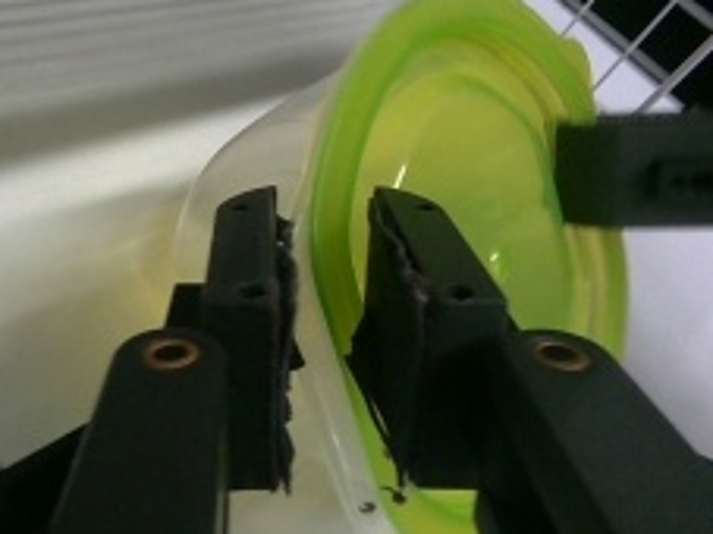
- Report the depth value at the point at (654, 249).
- 0.336 meters.
- Report the depth value at the point at (48, 409).
- 0.135 meters.
- Report the depth value at the point at (221, 337).
- 0.077 meters.
- Report the depth value at the point at (629, 353).
- 0.277 meters.
- Report the depth value at the point at (563, 133).
- 0.167 meters.
